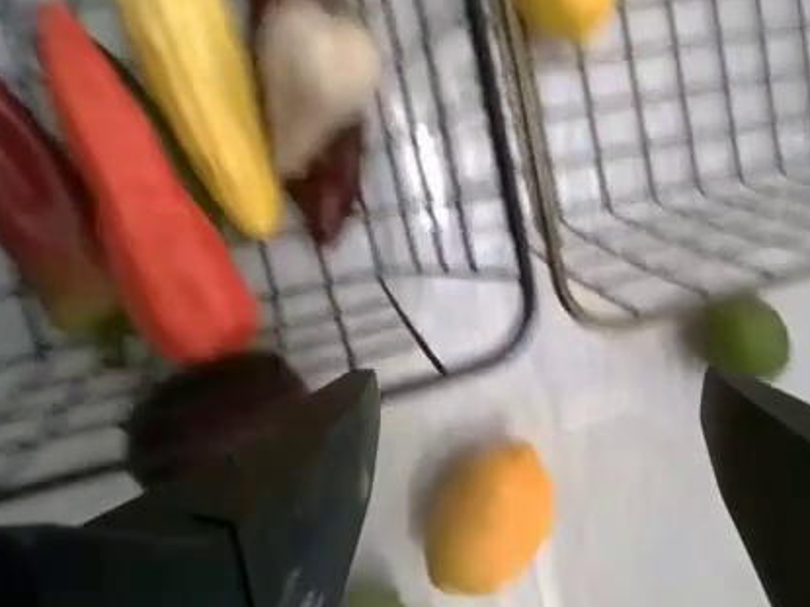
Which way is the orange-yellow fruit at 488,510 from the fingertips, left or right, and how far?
The lateral move that lines the hand up with the orange-yellow fruit at 488,510 is 0.5 cm left.

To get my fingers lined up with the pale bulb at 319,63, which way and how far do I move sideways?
In the left-right direction, the pale bulb at 319,63 is displaced from the claw by 6.8 cm left.

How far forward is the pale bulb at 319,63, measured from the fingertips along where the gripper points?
The approach-axis offset between the TCP and the pale bulb at 319,63 is 14.6 cm.

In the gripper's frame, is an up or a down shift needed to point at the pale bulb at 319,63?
In the tool frame, the vertical direction toward the pale bulb at 319,63 is up.

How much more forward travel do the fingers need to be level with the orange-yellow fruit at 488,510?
Counting only the direction the gripper points, the orange-yellow fruit at 488,510 is ahead of the jaw tips by 15.6 cm.

